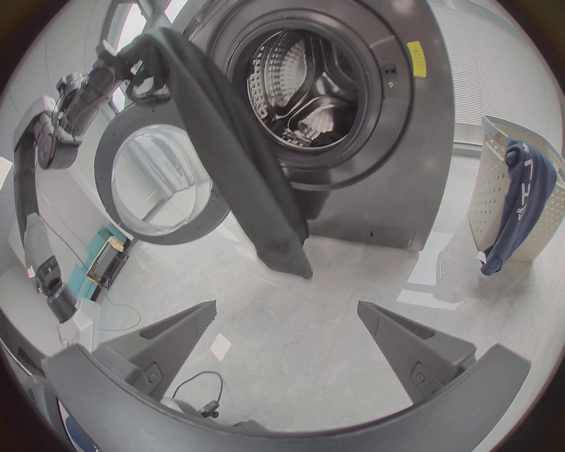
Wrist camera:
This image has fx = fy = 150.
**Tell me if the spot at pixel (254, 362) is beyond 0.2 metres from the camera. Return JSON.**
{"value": true}

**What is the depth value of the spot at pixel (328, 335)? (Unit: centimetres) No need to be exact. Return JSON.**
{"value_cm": 35}

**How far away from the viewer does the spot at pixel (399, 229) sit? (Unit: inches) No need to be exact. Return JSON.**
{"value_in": 14}

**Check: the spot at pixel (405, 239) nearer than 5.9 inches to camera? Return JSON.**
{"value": false}

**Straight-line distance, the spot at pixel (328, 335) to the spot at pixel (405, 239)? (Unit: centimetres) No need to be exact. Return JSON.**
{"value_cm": 34}

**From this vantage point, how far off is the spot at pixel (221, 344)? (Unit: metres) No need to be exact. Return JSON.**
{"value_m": 0.43}

